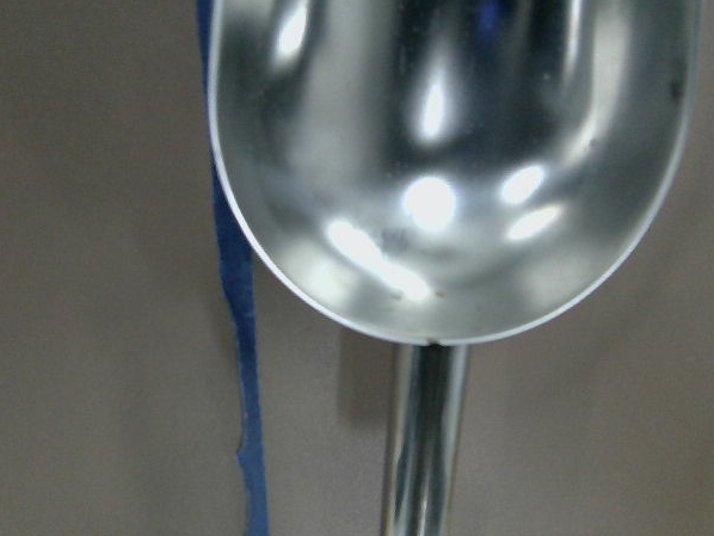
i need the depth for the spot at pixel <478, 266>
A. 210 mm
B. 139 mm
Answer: B.
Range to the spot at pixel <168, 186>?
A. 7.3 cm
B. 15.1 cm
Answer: B.
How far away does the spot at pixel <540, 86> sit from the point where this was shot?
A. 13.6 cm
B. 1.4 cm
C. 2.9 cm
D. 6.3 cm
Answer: A.
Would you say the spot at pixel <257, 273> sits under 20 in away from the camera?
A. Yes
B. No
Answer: A.
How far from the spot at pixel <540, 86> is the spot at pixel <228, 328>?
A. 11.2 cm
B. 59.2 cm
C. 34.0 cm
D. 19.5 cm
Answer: A.
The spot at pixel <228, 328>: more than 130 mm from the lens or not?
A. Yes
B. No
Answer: A.
